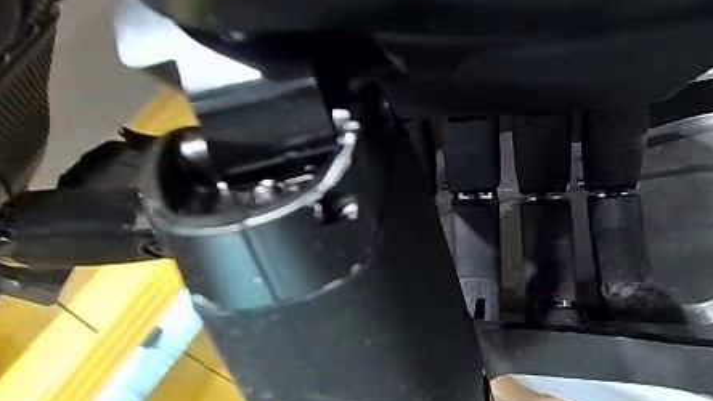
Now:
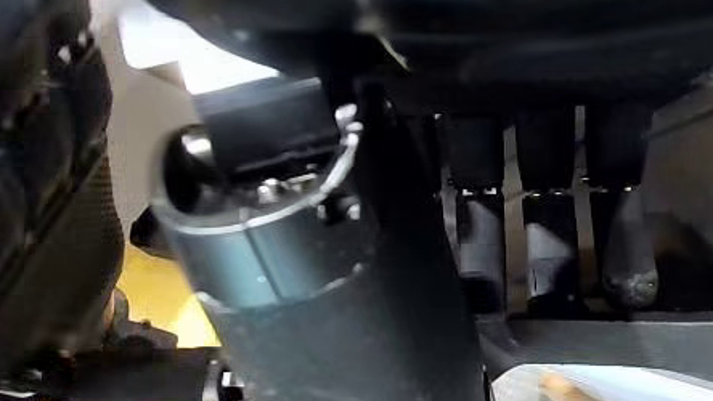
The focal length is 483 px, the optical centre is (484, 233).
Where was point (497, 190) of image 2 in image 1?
moved
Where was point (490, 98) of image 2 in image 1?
on the gripper
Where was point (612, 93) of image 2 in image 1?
on the gripper
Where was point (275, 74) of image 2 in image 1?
moved
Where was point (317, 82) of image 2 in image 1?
on the gripper
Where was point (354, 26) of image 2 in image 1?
on the gripper
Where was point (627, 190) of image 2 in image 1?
moved
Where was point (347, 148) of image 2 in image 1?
on the gripper
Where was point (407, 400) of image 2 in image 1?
on the gripper
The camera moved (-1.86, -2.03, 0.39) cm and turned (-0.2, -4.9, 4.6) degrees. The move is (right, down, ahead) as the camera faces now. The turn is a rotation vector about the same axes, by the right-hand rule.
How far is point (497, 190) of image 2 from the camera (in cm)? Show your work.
In image 1: it moved, so can't triangulate
Depth ≈ 12.2 cm
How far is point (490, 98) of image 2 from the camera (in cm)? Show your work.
In image 1: it moves with the camera, so can't triangulate
Depth ≈ 8.7 cm
